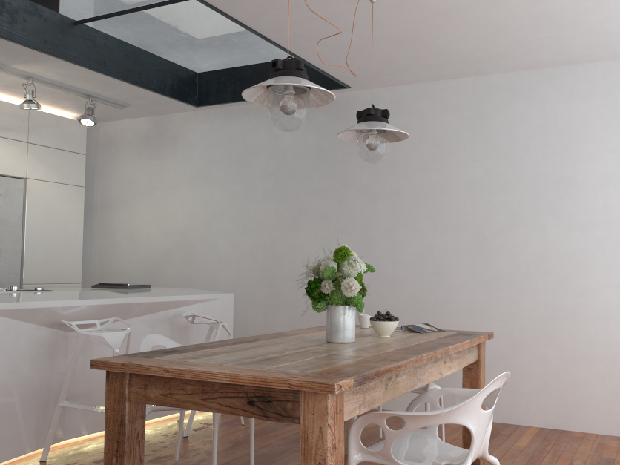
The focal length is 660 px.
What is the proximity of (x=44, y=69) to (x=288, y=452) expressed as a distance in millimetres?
3256

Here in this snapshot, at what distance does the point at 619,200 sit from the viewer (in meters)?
4.29

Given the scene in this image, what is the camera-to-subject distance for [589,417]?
4.30 meters

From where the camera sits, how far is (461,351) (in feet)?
10.4

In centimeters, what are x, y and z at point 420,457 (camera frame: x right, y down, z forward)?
(40, 82, 238)

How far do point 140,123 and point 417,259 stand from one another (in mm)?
3103

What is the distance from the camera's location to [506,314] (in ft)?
15.1

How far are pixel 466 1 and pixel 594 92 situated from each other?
4.74 ft

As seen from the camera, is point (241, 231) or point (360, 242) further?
point (241, 231)

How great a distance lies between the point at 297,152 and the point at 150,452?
8.88ft

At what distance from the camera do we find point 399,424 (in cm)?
452

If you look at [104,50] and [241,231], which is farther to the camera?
[241,231]

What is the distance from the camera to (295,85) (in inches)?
100

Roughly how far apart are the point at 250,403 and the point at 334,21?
2.52m

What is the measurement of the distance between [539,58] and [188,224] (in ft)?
10.9

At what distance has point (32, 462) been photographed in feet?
11.9

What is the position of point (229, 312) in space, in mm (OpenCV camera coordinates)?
(-619, 618, 5102)

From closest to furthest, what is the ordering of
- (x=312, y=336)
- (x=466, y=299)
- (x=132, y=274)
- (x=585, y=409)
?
(x=312, y=336)
(x=585, y=409)
(x=466, y=299)
(x=132, y=274)

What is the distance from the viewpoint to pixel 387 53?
4.37m

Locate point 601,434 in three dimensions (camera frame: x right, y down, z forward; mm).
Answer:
(1920, 1332, 4260)

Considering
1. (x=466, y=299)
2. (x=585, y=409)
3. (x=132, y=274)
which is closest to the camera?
(x=585, y=409)

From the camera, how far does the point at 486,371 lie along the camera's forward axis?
4647 millimetres

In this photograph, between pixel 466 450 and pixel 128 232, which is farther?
pixel 128 232
